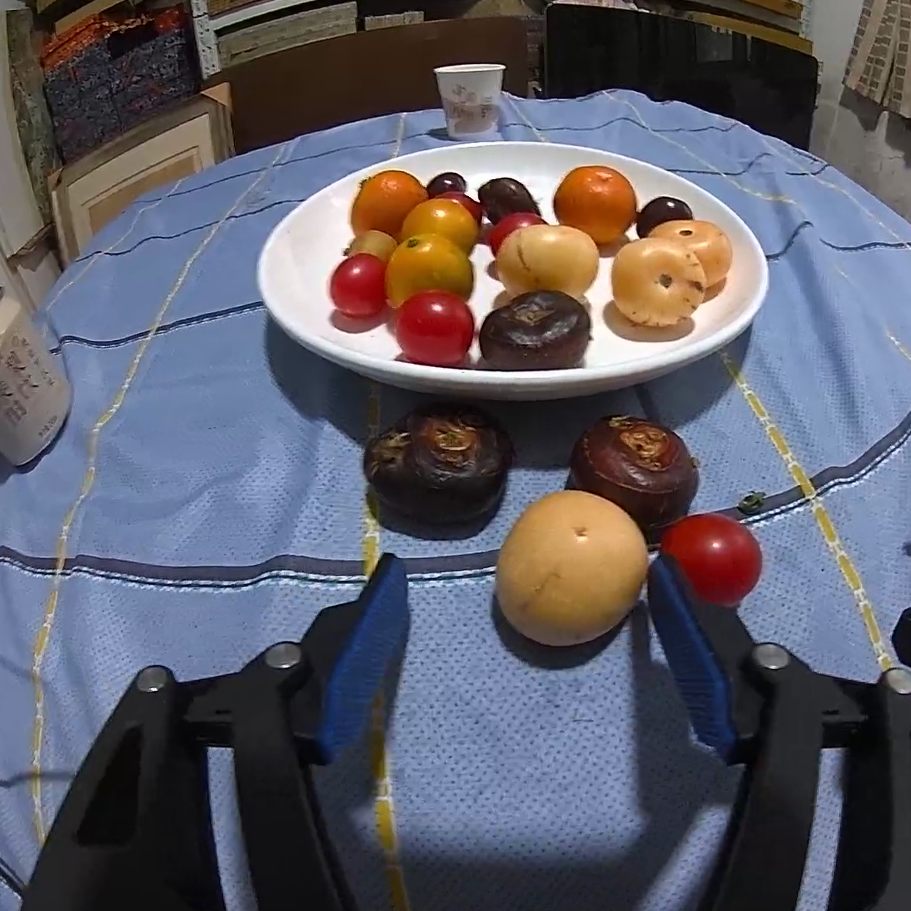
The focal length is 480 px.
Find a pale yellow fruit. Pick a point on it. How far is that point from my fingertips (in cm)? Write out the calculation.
Where the fingertips would meet: pixel (524, 569), depth ~ 13.1 cm
Pale yellow fruit: pixel (572, 562), depth ~ 10.6 cm
Ahead = object depth - fingertip depth = 10.6 - 13.1 = -2.5 cm
Right of the fingertips ~ 1.1 cm
Down from the fingertips ~ -0.8 cm
Total distance = sqrt(ahead**2 + right**2 + down**2) = sqrt((-2.5)**2 + 1.1**2 + (-0.8)**2) = 2.8 cm
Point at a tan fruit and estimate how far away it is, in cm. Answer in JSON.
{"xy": [658, 283], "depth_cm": 18.1}
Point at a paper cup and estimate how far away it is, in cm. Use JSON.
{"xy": [470, 90], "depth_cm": 38.0}
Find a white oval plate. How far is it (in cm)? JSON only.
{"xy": [307, 244], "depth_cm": 22.1}
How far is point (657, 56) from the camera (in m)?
1.926
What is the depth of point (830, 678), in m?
0.068
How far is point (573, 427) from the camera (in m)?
0.175
